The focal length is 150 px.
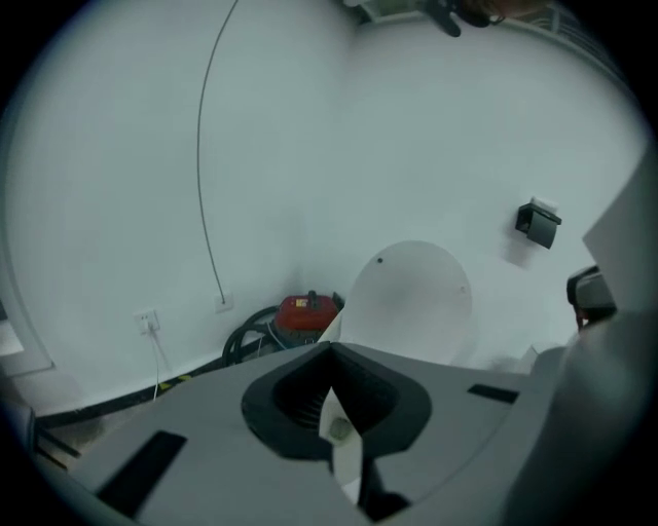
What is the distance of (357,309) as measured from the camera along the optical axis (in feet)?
1.663

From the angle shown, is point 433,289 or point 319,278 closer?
point 433,289

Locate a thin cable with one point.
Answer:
(198, 154)

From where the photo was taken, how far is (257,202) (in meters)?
0.667

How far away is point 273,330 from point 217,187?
0.686 meters

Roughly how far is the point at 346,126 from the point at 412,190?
0.603m

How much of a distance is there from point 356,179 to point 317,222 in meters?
0.362

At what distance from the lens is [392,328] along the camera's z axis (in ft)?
1.525

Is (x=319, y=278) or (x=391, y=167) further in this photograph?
(x=319, y=278)

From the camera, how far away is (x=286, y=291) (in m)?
0.972

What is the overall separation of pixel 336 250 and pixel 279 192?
1.516ft

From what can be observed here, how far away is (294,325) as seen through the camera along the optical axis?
66.3 centimetres

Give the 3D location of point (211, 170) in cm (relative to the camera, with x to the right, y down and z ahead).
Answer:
(-45.6, -36.8, 45.9)

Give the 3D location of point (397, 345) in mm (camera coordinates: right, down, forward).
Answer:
(225, 268, 452)

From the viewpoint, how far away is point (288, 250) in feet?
2.951

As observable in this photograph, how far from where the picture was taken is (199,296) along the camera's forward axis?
548 millimetres

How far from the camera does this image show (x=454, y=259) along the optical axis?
0.371 metres
